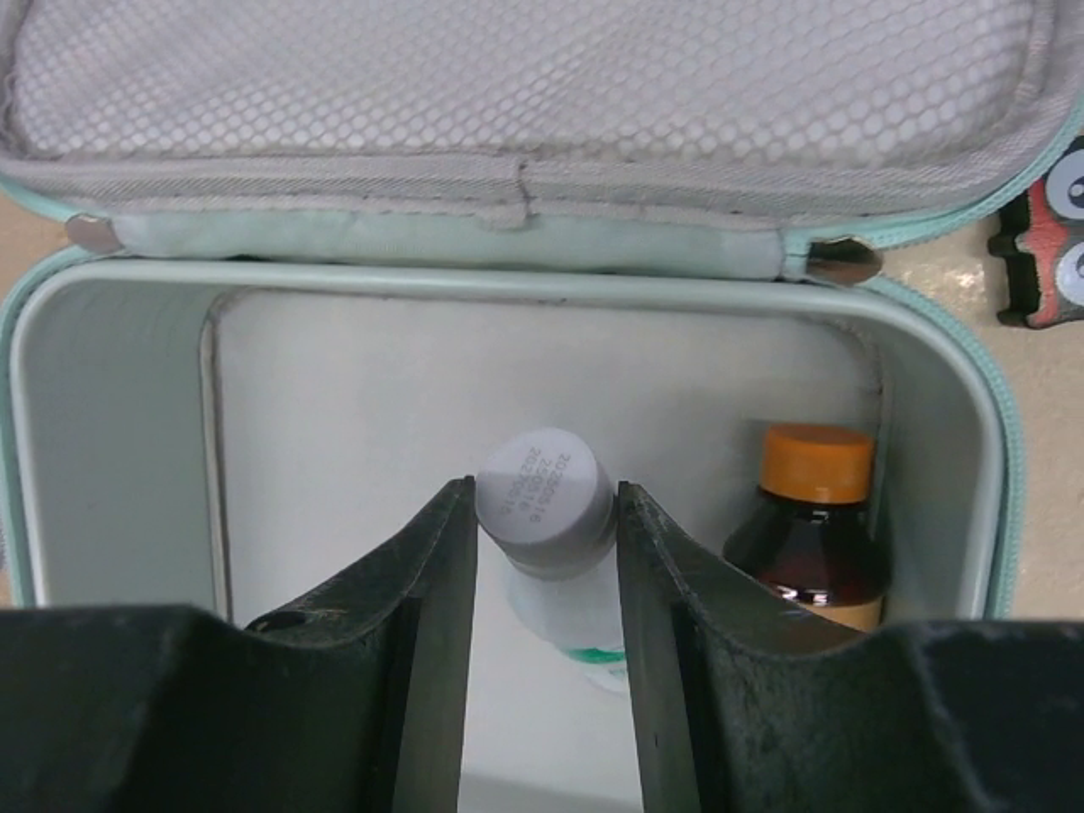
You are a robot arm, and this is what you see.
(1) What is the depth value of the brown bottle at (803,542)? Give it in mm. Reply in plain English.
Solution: The camera is separated from the brown bottle at (803,542) by 177 mm.
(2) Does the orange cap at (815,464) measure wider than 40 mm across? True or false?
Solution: false
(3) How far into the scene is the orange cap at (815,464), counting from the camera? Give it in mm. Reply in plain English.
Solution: The orange cap at (815,464) has a depth from the camera of 175 mm.
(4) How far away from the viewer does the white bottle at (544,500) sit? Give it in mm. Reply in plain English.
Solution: The white bottle at (544,500) is at a depth of 135 mm.
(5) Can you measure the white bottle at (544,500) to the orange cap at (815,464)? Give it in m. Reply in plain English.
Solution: The straight-line distance between the white bottle at (544,500) and the orange cap at (815,464) is 0.081 m.
